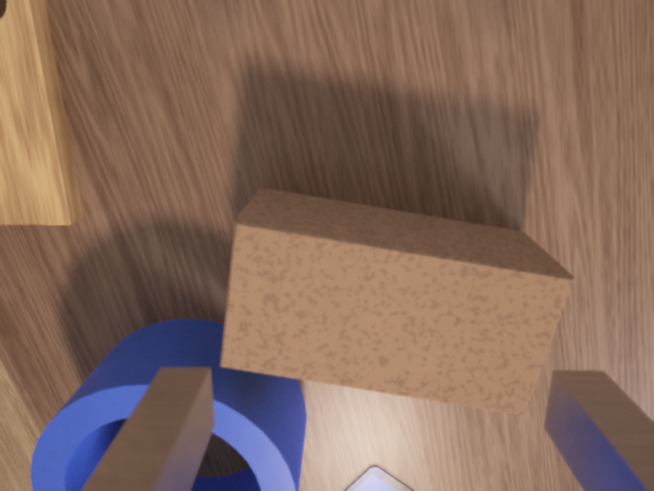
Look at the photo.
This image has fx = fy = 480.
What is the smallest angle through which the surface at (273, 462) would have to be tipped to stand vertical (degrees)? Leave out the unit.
90

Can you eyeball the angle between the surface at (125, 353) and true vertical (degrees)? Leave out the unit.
0

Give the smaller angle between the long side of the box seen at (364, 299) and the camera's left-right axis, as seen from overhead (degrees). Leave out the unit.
9

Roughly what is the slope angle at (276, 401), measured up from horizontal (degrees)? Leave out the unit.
90

